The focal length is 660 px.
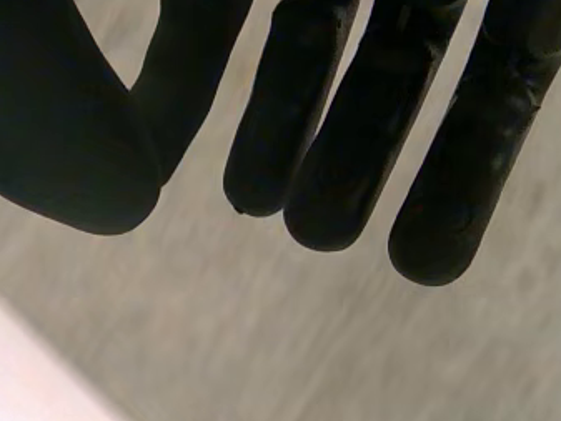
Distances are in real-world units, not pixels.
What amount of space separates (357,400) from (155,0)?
1.748ft

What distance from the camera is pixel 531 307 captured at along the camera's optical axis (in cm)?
57.7

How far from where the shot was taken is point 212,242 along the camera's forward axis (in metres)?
0.71

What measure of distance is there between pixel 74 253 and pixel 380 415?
0.41m

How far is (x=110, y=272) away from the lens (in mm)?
754

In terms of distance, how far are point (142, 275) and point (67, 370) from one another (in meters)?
0.14

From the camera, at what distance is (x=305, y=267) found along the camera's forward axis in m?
0.66

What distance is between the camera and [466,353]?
587 millimetres

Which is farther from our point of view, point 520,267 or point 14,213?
point 14,213

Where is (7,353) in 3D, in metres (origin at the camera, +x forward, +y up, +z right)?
(0.678, -0.154, -0.295)

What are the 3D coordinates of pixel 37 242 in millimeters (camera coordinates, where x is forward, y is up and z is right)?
(809, -40, -307)

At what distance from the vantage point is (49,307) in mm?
778

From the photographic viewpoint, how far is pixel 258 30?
2.467 ft

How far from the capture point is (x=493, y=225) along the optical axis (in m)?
0.61

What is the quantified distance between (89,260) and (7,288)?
0.13 m

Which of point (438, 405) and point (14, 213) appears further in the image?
point (14, 213)

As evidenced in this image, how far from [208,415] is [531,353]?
318 mm

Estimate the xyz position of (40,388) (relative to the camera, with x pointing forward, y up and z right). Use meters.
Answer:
(0.656, -0.186, -0.250)

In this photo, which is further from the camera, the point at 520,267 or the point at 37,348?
the point at 37,348

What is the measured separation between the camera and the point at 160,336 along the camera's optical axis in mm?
708
